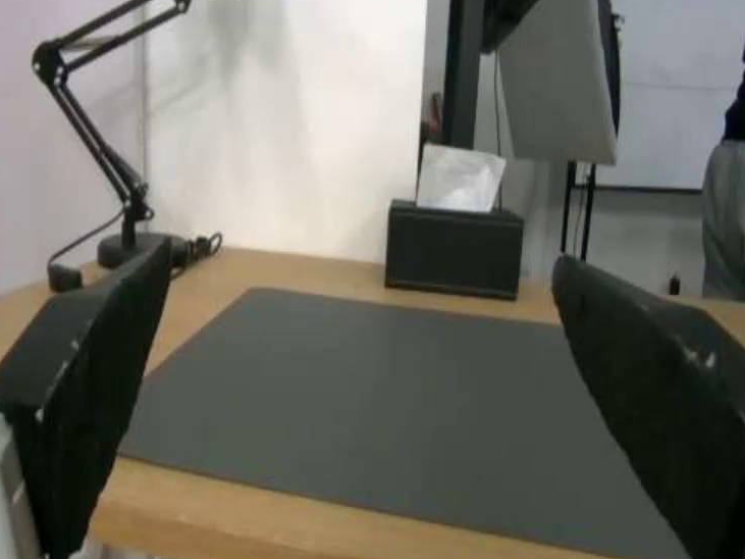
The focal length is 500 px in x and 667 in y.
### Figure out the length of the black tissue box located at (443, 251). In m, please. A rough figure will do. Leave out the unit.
0.19

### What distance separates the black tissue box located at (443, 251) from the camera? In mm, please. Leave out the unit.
726

